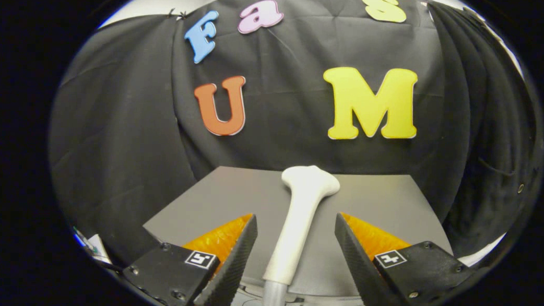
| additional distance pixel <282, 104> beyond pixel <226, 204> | 11.9 in. |
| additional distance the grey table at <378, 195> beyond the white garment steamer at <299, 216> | 2.7 in. |
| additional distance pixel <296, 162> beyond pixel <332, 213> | 17.6 in. |
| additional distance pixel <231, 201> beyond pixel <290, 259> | 7.1 in. |
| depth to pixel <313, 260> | 6.8 in. |
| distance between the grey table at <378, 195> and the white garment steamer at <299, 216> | 7.4 in. |
